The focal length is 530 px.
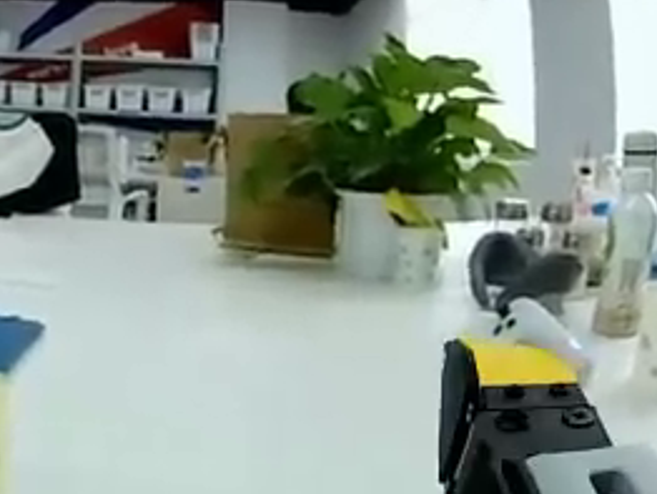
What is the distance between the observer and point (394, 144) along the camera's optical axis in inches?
29.16

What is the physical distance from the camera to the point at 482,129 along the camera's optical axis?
2.396 feet

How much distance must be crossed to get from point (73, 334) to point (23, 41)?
5.134 meters

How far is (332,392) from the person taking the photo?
41.4cm

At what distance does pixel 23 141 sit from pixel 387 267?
0.960m

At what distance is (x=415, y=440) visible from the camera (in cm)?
34.4

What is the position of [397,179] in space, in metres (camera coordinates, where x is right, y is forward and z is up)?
(0.102, 0.775, 0.094)

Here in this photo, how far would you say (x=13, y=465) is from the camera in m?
0.242

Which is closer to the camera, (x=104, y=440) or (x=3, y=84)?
(x=104, y=440)

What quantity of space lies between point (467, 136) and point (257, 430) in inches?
20.47

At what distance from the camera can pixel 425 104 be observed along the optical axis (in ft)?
2.466

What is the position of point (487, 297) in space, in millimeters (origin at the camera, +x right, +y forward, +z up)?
(205, 658, -72)

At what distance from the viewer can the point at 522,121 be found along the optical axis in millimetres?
2863

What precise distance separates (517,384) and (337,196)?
2.471 feet

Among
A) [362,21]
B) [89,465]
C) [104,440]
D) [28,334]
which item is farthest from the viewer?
[362,21]

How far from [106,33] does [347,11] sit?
2.615 m

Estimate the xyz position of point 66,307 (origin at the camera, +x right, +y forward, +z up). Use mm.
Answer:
(-277, 527, -76)

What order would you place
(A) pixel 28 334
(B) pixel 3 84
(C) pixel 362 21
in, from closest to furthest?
(A) pixel 28 334 < (B) pixel 3 84 < (C) pixel 362 21

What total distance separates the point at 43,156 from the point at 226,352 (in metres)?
0.959

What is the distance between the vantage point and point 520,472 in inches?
2.99

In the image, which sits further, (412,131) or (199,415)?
(412,131)

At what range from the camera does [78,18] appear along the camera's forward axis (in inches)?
174.38

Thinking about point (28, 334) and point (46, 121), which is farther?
point (46, 121)
